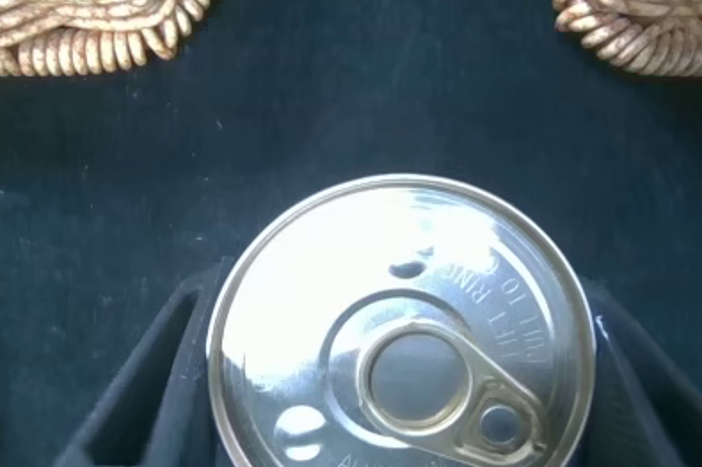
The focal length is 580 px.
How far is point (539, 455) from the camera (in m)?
0.102
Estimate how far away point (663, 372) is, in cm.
9.7
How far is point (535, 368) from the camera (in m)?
0.102
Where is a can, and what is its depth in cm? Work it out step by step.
Pixel: (402, 366)
Edge pixels: (208, 366), (594, 366)
Size in the image = 594 - 208 = 386 px
Physical size ~ 6.9 cm
Depth = focal length * physical size / size in the image = 580 * 6.9 / 386 = 10.4 cm
